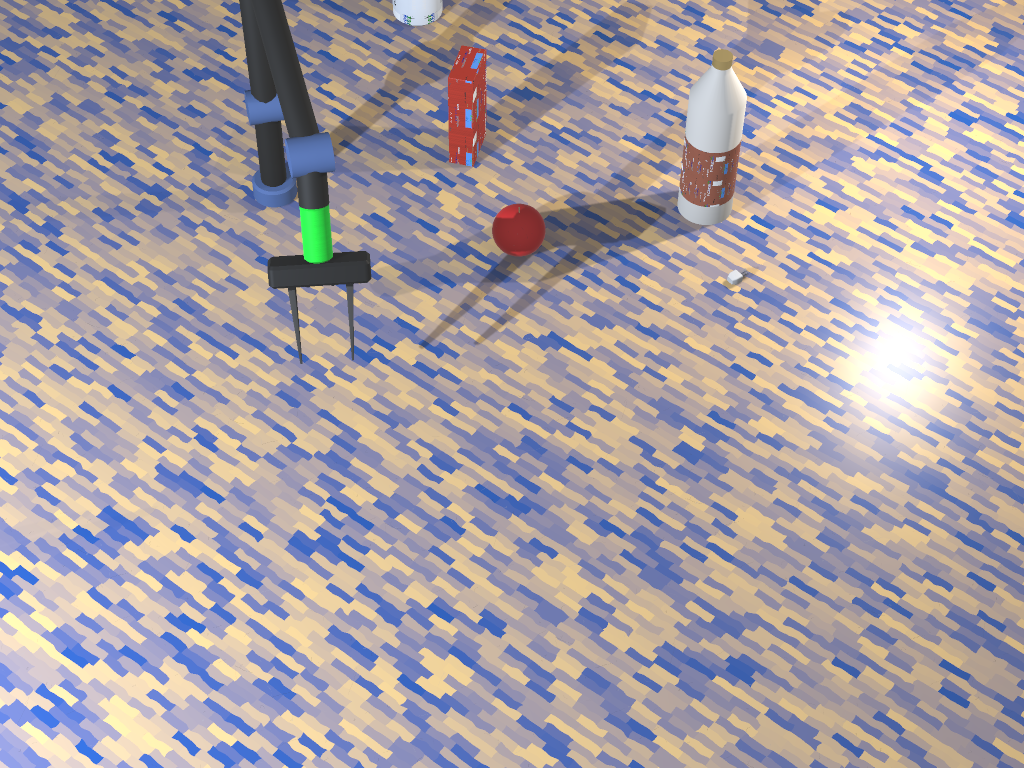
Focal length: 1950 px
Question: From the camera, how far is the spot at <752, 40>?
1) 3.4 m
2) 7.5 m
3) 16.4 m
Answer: 1

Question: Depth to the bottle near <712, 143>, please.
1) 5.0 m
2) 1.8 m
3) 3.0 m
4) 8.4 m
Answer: 3

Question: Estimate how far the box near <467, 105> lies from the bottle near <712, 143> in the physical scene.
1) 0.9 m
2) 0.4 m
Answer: 2

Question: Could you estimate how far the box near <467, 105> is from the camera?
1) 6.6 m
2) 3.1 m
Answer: 2

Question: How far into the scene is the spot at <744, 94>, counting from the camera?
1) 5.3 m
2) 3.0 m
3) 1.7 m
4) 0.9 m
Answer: 2

